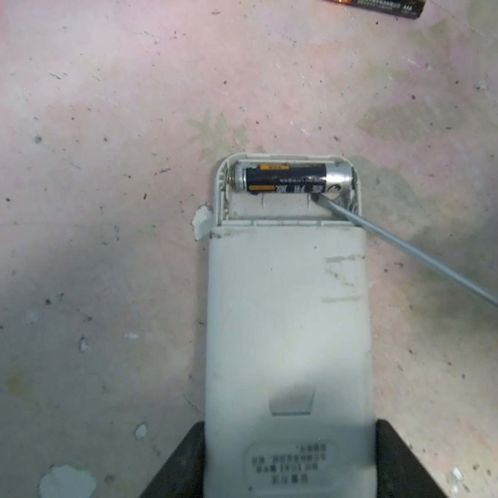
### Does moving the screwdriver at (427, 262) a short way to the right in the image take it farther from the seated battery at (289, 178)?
Yes.

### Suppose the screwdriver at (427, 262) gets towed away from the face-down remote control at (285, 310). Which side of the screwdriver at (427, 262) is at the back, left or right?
Left.

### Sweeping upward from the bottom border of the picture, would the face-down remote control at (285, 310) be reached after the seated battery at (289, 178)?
No.

